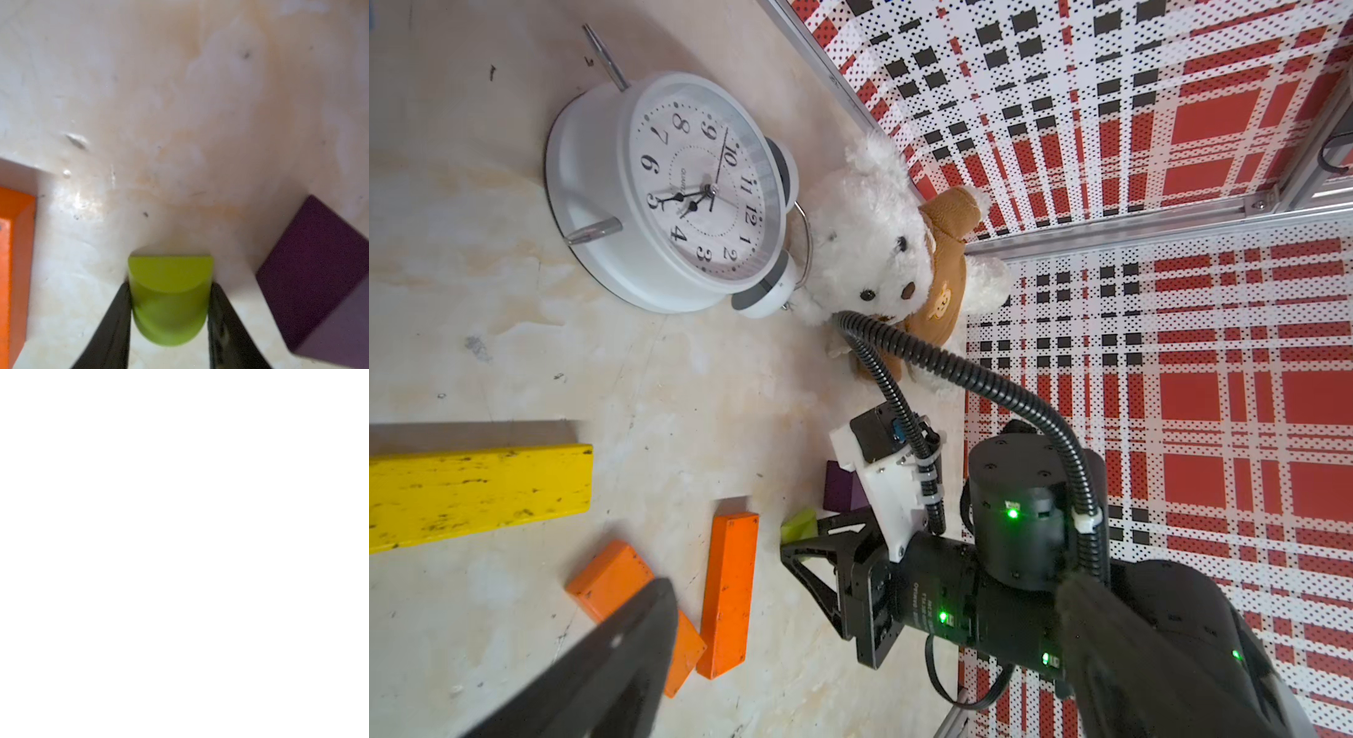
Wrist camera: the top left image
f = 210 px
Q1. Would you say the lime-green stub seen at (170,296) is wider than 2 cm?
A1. Yes

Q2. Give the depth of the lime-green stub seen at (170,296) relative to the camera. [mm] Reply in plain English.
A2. The lime-green stub seen at (170,296) has a depth from the camera of 80 mm.

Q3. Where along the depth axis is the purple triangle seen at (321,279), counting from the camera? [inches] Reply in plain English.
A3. The purple triangle seen at (321,279) has a depth from the camera of 3 in.

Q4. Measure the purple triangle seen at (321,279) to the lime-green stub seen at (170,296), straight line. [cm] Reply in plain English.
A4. As the crow flies, the purple triangle seen at (321,279) to the lime-green stub seen at (170,296) is 5 cm.

